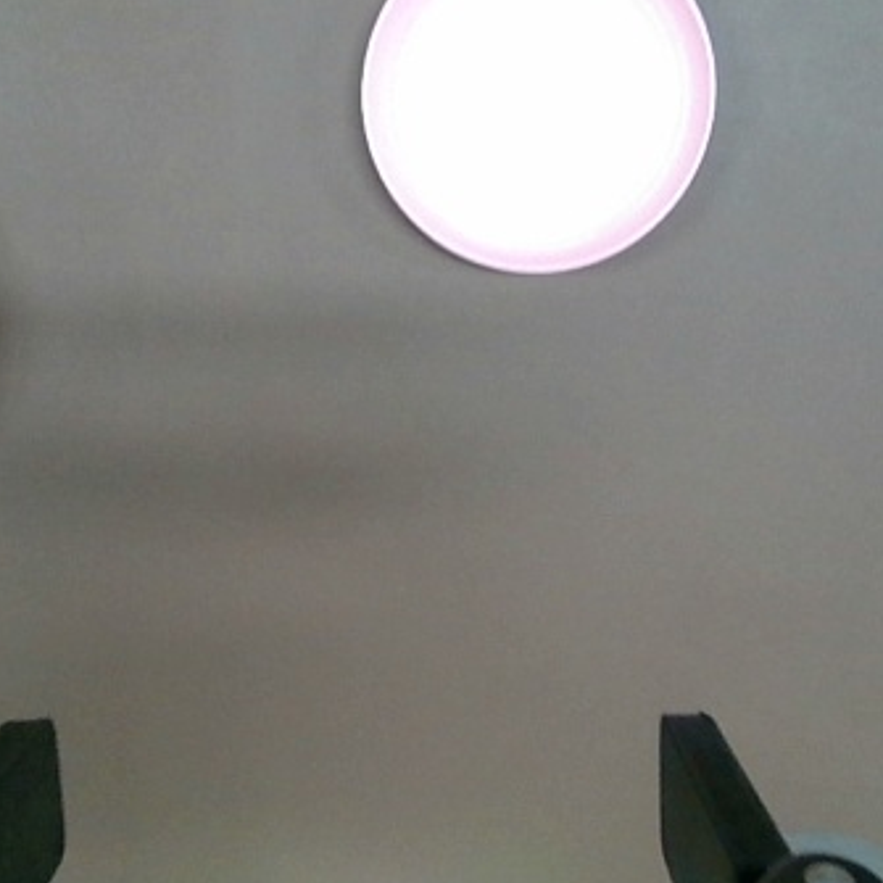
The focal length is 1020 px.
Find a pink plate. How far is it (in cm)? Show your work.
Position in the image: (541, 93)
Edge pixels: (362, 90), (715, 90)
Apparent size = 715 - 362 = 353 px
Physical size ~ 19.6 cm
Depth = focal length * physical size / apparent size = 1020 * 19.6 / 353 = 56.6 cm
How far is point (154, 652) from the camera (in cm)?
67.1
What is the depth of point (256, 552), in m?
0.65
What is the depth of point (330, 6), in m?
0.59
